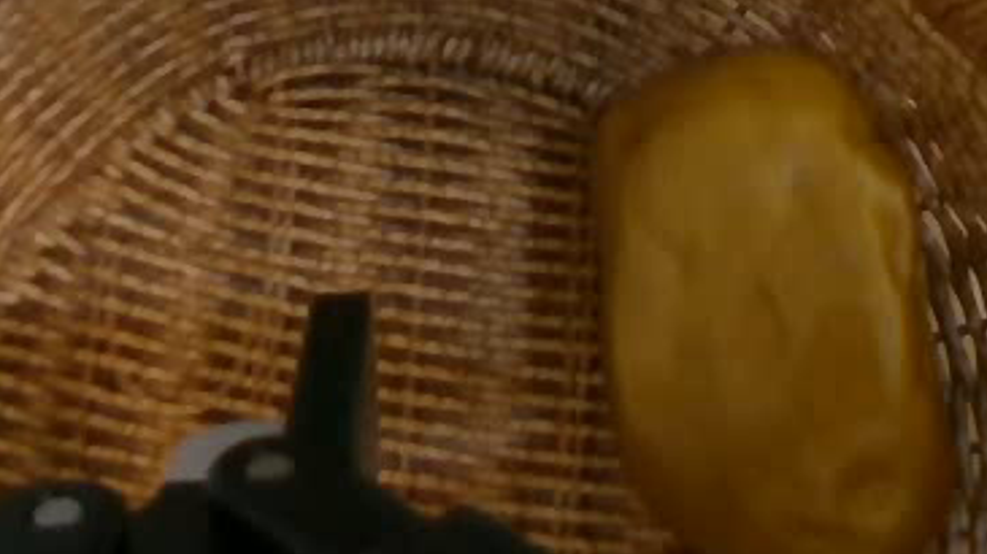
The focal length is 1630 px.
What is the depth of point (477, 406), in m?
0.312
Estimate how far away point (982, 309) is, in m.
0.293
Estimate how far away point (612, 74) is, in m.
0.325
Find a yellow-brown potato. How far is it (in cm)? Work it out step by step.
Pixel: (763, 314)
Edges: (607, 352), (928, 300)
Apparent span = √((928 − 607)² + (352 − 300)²) = 325 px
Real span ≈ 5.2 cm
Distance from the camera = focal length × real span ÷ apparent span = 1630 × 5.2 ÷ 325 = 26.1 cm
